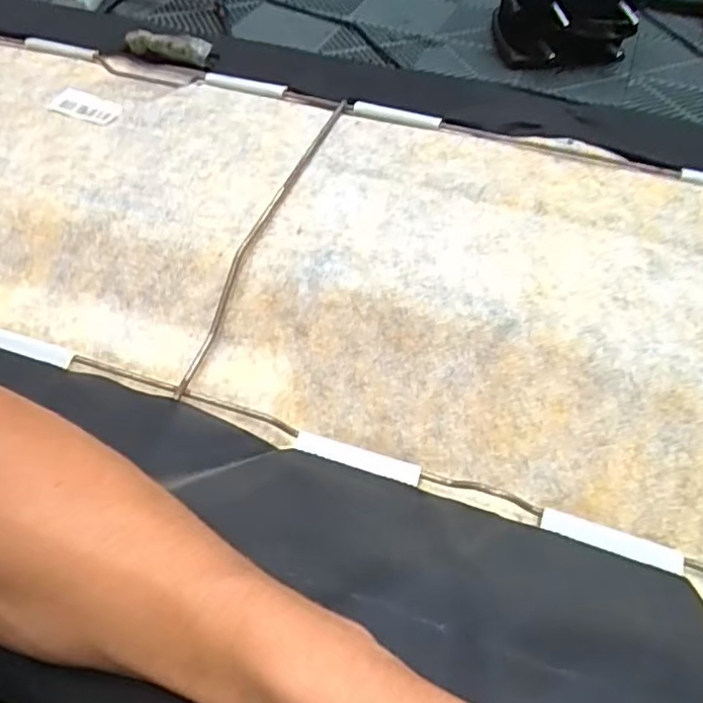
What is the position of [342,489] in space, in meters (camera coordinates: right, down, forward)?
(-0.005, 0.076, 0.344)

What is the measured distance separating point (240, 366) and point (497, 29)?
3.286 ft

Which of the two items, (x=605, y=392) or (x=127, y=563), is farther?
(x=605, y=392)

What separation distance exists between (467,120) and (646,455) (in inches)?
11.96

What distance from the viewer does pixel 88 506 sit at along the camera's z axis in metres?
0.251

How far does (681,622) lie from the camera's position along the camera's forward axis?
300 millimetres

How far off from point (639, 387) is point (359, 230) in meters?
0.205

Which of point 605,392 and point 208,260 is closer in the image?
point 605,392

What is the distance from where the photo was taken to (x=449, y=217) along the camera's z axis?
42.3 cm

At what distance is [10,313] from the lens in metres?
0.421

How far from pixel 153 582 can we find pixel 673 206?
413 mm

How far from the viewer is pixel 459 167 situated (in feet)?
1.483

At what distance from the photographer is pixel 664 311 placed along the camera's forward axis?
0.374m

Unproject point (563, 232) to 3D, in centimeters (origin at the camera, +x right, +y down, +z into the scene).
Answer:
(14.9, -8.4, 41.5)

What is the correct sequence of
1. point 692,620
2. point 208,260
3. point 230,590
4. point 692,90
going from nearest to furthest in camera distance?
1. point 230,590
2. point 692,620
3. point 208,260
4. point 692,90

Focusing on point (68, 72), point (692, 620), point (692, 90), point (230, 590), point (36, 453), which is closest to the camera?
point (230, 590)

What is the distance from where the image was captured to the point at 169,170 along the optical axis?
1.503 ft

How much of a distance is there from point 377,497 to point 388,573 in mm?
46

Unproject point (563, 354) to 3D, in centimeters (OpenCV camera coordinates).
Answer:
(12.8, 0.2, 36.0)

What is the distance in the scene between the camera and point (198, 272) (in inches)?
16.14

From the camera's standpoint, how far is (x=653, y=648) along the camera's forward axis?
0.288 meters

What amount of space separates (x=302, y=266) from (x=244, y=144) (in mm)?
140
